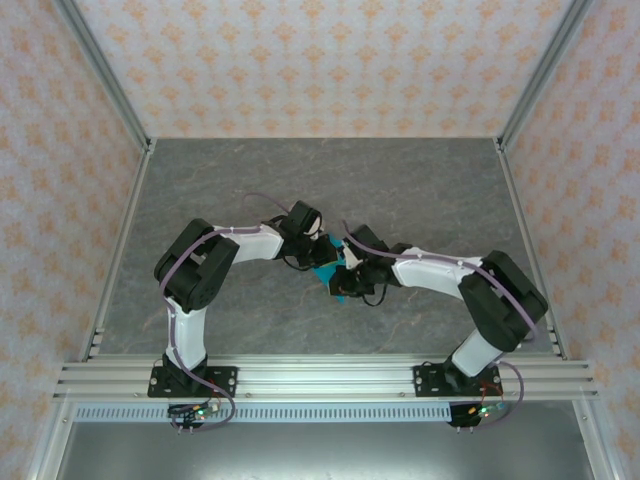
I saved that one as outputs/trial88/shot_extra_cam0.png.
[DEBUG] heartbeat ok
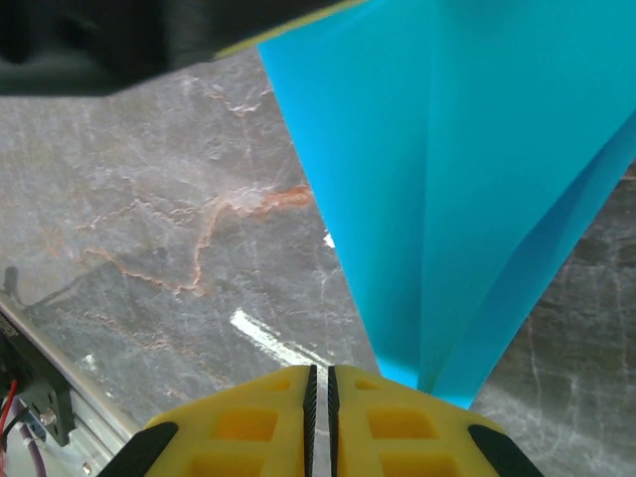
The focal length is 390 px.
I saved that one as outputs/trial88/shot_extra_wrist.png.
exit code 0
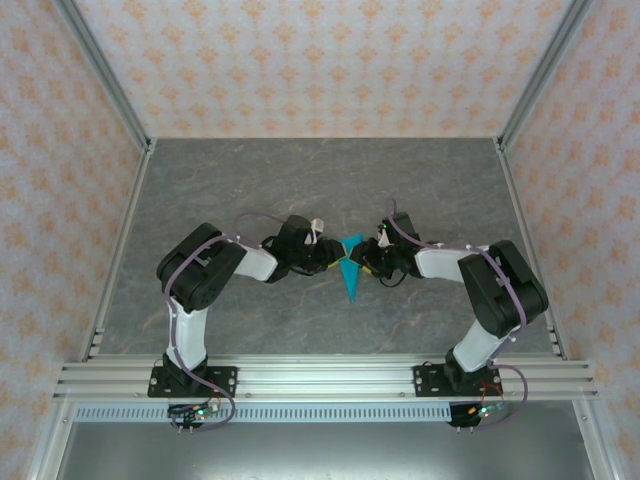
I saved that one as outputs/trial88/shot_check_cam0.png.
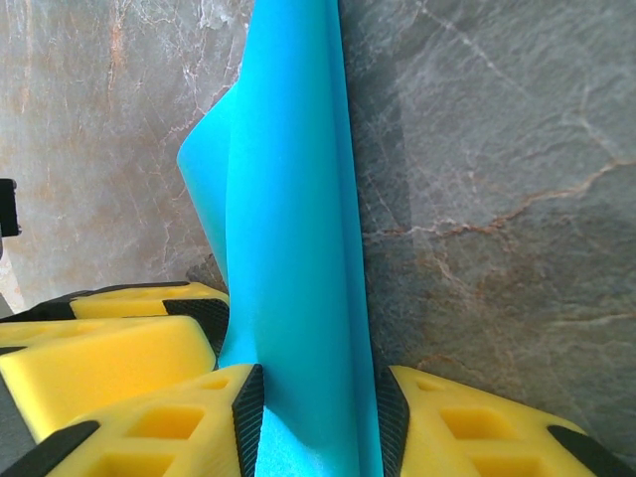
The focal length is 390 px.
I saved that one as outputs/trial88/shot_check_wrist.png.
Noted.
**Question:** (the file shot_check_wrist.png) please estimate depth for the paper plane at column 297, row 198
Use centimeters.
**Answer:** 8.1

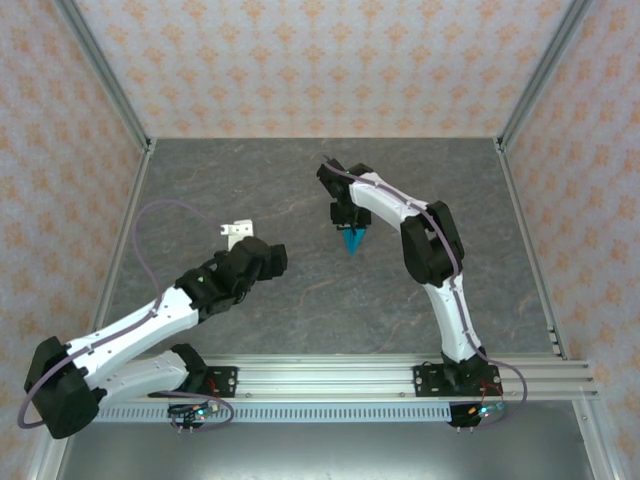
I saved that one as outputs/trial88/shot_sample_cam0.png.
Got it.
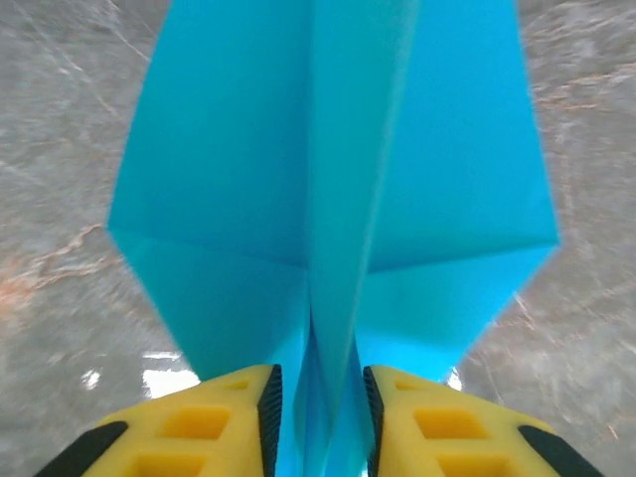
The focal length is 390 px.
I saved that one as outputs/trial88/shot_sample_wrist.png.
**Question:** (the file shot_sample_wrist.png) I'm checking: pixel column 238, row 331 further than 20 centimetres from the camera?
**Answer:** No.

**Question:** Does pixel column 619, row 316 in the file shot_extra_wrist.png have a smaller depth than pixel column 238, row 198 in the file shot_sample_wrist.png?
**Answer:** Yes.

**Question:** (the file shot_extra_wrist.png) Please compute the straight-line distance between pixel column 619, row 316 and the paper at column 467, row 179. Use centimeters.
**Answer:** 4.1

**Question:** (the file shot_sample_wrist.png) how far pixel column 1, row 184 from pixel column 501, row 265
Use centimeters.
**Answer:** 13.4

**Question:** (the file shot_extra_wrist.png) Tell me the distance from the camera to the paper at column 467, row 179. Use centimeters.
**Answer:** 8.5

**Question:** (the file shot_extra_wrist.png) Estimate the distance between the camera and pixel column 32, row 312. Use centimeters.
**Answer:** 29.7

